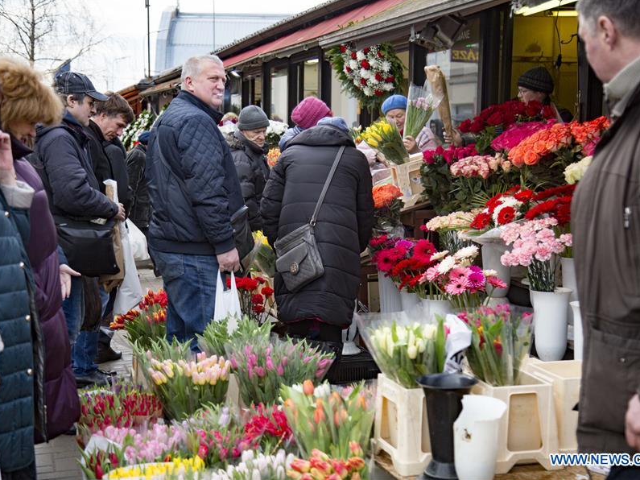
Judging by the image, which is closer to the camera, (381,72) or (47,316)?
(47,316)

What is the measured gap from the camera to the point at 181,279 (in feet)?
15.9

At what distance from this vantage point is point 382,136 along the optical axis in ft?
20.2

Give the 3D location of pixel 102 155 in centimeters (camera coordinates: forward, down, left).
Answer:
(594, -59, 153)

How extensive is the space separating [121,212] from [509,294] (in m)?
2.56

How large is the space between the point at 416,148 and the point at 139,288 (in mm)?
2462

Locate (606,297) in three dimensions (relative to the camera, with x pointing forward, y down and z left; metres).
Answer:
(2.12, 0.14, -0.72)

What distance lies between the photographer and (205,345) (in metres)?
4.28

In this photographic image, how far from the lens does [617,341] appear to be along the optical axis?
82.6 inches

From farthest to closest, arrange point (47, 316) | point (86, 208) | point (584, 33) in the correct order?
1. point (86, 208)
2. point (47, 316)
3. point (584, 33)

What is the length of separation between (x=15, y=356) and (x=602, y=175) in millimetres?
2029

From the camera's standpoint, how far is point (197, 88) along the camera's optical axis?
4878 mm

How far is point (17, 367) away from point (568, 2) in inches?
138

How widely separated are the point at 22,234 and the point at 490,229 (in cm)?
270

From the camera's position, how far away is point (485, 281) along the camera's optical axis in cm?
484

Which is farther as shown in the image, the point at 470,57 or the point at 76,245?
the point at 470,57

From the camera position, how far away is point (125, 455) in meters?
3.17

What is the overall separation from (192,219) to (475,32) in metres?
4.21

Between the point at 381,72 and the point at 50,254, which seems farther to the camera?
the point at 381,72

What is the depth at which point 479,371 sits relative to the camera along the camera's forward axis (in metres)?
3.20

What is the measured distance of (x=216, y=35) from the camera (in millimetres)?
41837

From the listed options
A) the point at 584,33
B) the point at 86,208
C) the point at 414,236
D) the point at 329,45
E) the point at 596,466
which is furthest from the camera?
the point at 329,45

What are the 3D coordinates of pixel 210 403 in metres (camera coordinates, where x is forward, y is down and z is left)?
(3.59, 0.69, 0.47)
